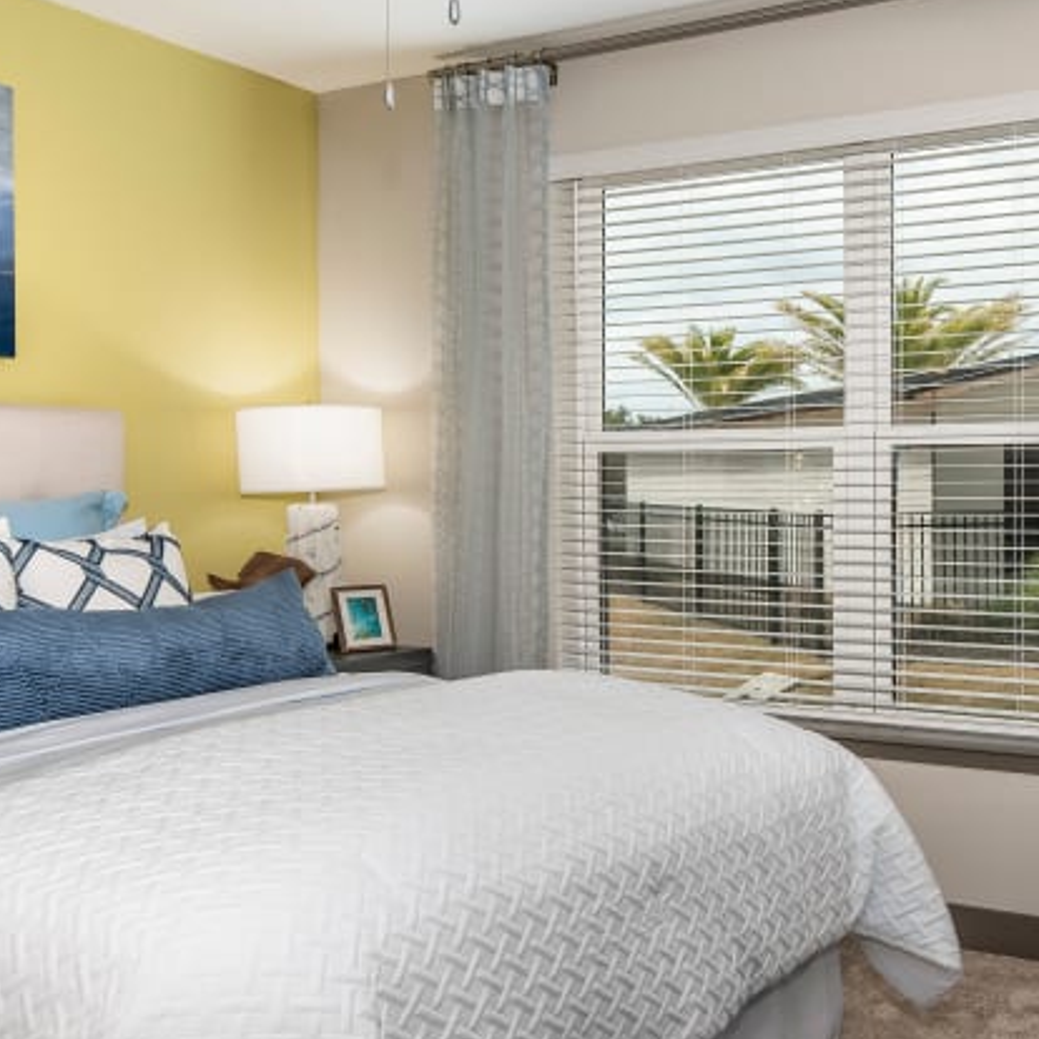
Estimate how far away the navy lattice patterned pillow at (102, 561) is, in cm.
312.7
